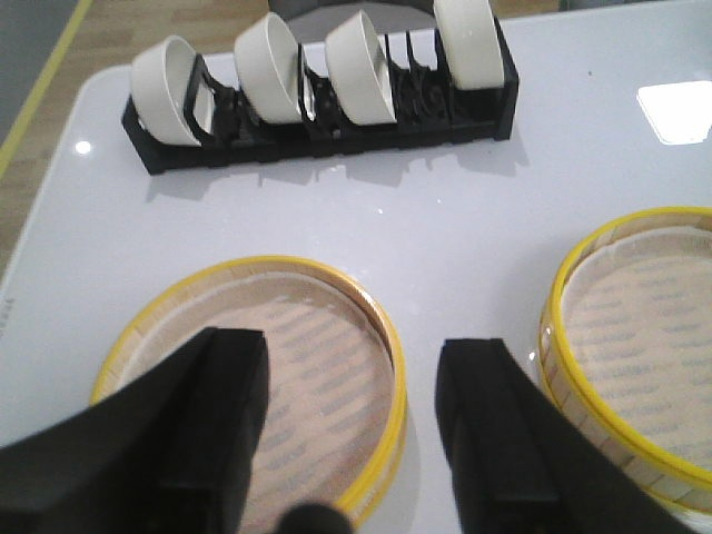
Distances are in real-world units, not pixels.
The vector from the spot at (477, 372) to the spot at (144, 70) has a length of 54 cm.
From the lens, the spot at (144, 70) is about 55 cm away.
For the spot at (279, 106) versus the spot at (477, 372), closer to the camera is the spot at (477, 372).
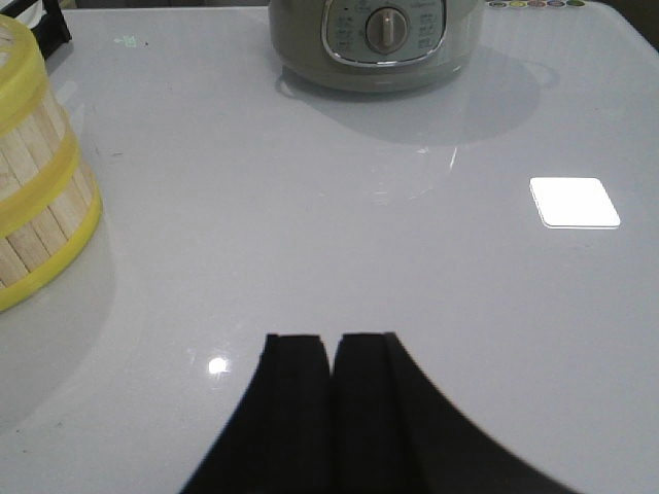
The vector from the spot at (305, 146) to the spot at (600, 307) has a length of 29 cm.
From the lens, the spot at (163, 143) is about 52 cm away.
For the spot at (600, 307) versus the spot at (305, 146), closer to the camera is the spot at (600, 307).
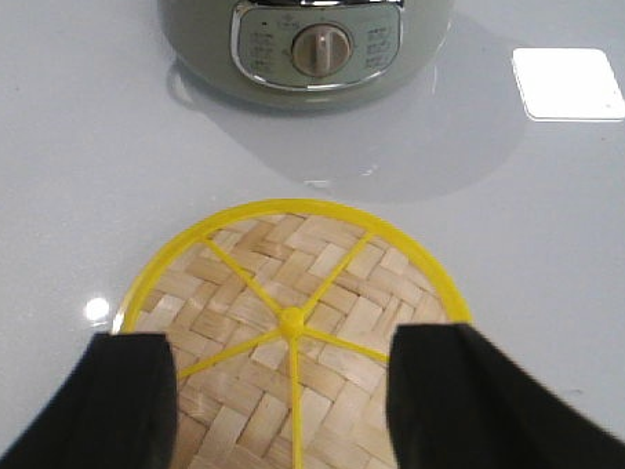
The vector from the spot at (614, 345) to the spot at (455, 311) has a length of 10 cm.
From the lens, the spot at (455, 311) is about 43 cm away.
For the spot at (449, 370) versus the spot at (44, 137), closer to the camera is the spot at (449, 370).
